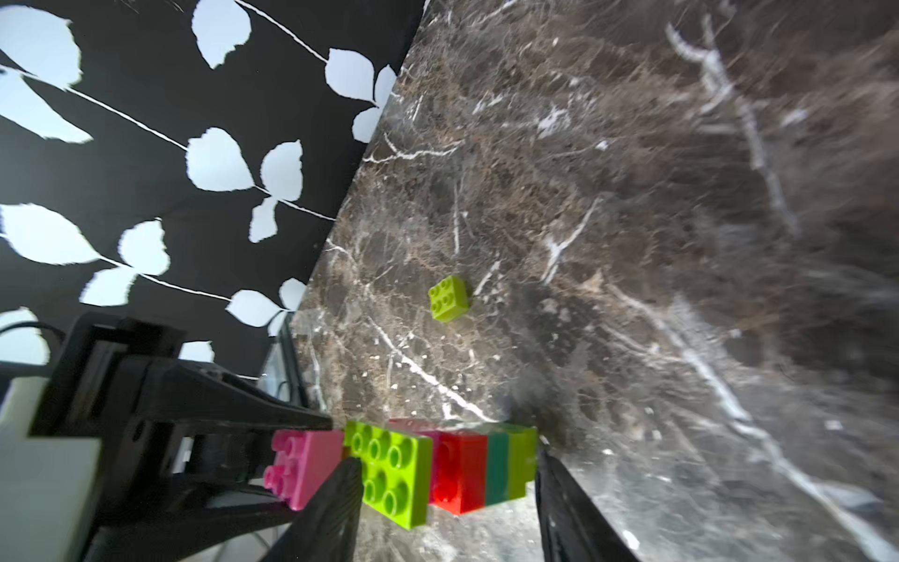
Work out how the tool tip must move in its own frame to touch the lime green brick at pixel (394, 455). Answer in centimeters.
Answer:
2.4 left, 3.7 down and 3.2 forward
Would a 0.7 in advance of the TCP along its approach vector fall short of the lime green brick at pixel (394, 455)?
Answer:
Yes
